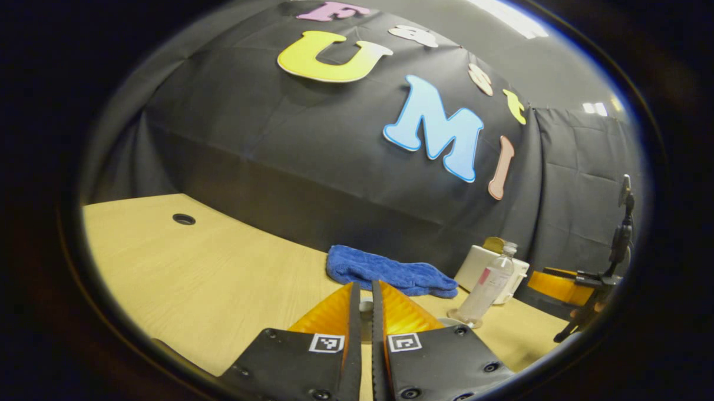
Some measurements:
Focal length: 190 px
Q1. Which object lies further away from the lens, point (x=238, y=200) or point (x=483, y=161)?
A1. point (x=483, y=161)

Q2. How distant is point (x=348, y=120) from point (x=251, y=98), in mm? Number only.
A2. 299

Q3. How far is point (x=331, y=278) to point (x=238, y=200), in mm? Number only.
A3. 332

Q4. Point (x=348, y=120) is how far from the camera, in mm? Number only.
A4. 474

